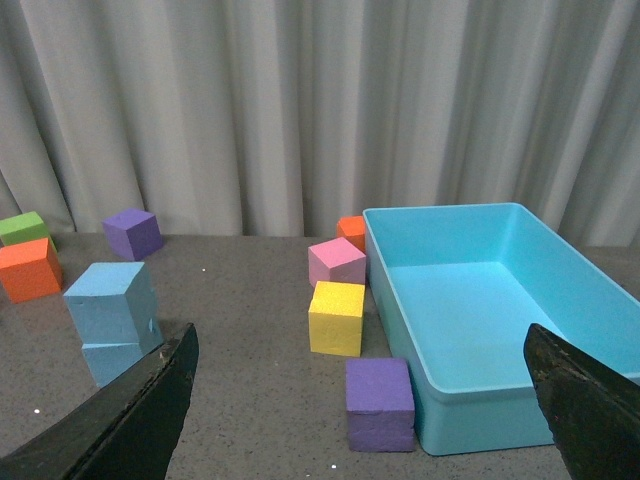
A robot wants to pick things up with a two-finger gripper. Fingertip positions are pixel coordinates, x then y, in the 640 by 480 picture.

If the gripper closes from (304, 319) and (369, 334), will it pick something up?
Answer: Yes

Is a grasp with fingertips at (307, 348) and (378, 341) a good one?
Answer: No

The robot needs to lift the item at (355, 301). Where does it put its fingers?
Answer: [[304, 320], [370, 315]]

